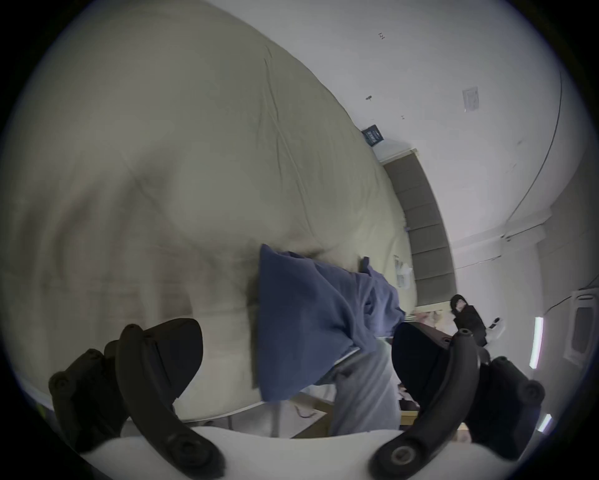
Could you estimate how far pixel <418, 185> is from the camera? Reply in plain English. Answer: From where the picture was taken, pixel <418, 185> is about 1.042 metres away.
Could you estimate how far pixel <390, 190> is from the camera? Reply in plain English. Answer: From where the picture was taken, pixel <390, 190> is about 1.006 metres away.
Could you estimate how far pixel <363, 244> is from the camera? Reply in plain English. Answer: From where the picture was taken, pixel <363, 244> is about 0.394 metres away.
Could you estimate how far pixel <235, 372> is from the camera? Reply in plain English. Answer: From where the picture was taken, pixel <235, 372> is about 0.110 metres away.
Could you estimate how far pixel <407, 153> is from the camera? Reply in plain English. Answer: From where the picture was taken, pixel <407, 153> is about 1.151 metres away.
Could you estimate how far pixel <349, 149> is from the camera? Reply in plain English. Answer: From where the picture was taken, pixel <349, 149> is about 0.538 metres away.
